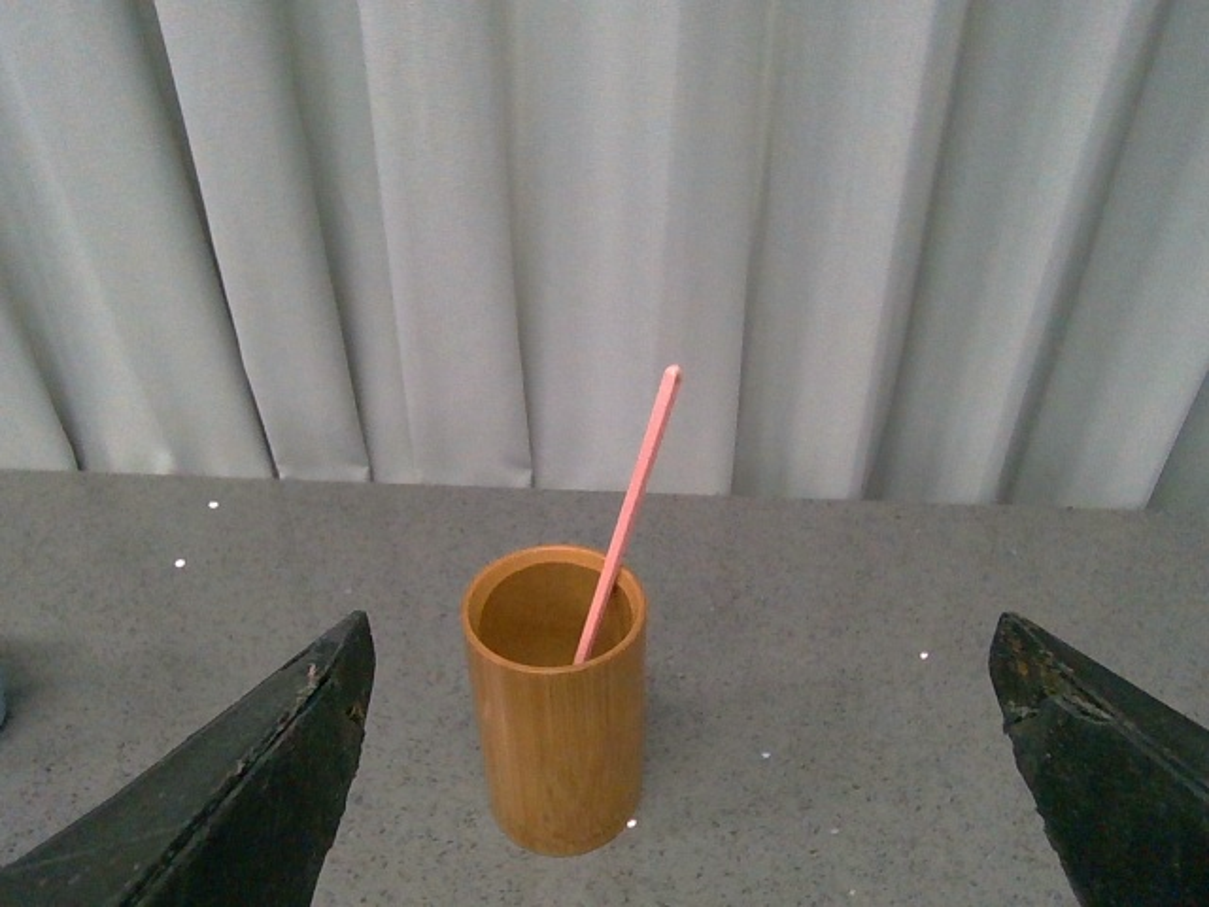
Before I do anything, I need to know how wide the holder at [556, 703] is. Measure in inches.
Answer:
2.9 inches.
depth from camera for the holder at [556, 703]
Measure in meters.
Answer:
0.306 meters.
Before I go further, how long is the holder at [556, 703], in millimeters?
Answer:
147 millimeters.
